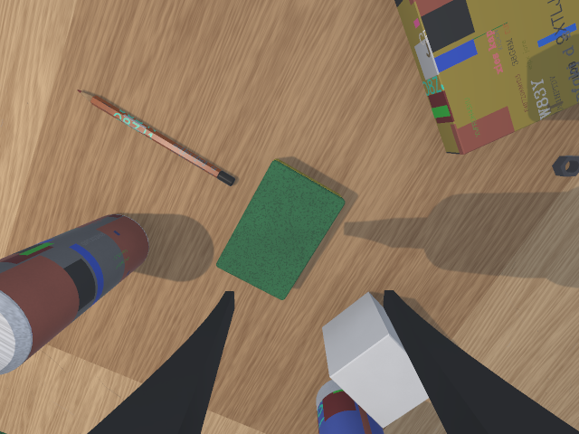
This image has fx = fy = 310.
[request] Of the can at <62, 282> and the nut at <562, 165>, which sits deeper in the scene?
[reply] The nut.
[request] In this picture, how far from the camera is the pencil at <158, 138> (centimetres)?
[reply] 24 cm.
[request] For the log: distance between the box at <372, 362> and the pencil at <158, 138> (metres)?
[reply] 0.24 m.
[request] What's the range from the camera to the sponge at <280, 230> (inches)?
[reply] 10 in.
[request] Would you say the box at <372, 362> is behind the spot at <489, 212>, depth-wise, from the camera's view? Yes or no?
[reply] No.
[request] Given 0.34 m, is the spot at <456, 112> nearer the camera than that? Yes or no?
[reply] Yes.
